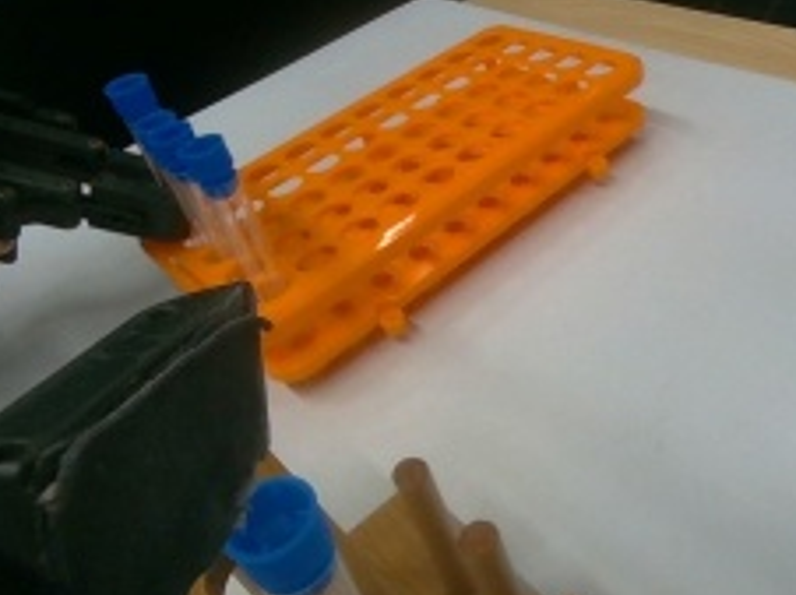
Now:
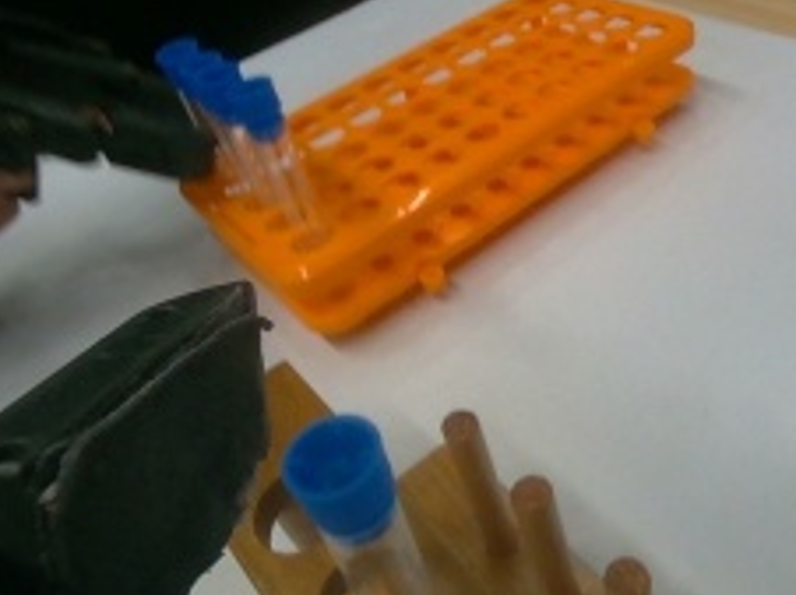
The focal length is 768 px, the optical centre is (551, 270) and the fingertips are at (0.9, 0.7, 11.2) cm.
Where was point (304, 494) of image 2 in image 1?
[243, 557]
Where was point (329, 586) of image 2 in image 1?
out of view
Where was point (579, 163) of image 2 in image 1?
[535, 201]
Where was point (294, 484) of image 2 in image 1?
[233, 548]
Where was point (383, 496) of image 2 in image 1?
[322, 552]
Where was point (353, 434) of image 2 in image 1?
[290, 495]
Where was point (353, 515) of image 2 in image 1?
[294, 573]
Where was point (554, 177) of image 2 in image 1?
[511, 216]
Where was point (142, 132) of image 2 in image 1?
[119, 196]
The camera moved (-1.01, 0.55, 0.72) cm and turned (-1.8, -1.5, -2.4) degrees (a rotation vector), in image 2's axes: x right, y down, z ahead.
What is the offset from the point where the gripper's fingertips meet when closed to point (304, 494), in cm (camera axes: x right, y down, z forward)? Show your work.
Match in image 1: (243, 557)
Lens distortion: small
Without the rotation = (243, 557) rotated by (1.8, 1.5, 2.4) degrees = (258, 515)
Disparity in x = 258 − 304 = -46 px
Pixels from centre = 258 − 551 = -293 px
Depth = (focal length × move right − pixels from centre × move ahead) / disparity = (768 × (-1.01) − (-293) × 0.72) / (-46) = (-775.68 − (-210.96)) / (-46) = -564.72 / (-46) = 12.3 cm
Right of the camera = (x − centre x) × depth / focal length = (304 − 551) × 12.3 / 768 = -4.0 cm
Down from the camera = (y − centre y) × depth / focal length = (494 − 270) × 12.3 / 768 = 3.6 cm
From the fingertips = (right, down, depth) − fingertips = (-4.0, 3.6, 12.3) − (0.9, 0.7, 11.2) = (-4.9, 2.9, 1.1) cm
Would the fingertips close on that exact spot? no
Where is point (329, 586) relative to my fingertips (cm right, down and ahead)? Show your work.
Match in image 1: out of view, so can't triangulate
Depth ≈ 15.0 cm
Right of the camera = (x − centre x) × depth / focal length = (329 − 551) × 15.0 / 768 = -4.3 cm
Down from the camera = (y − centre y) × depth / focal length = (586 − 270) × 15.0 / 768 = 6.2 cm
From the fingertips = (right, down, depth) − fingertips = (-4.3, 6.2, 15.0) − (0.9, 0.7, 11.2) = (-5.2, 5.5, 3.8) cm
Would the fingertips close on that exact spot? no
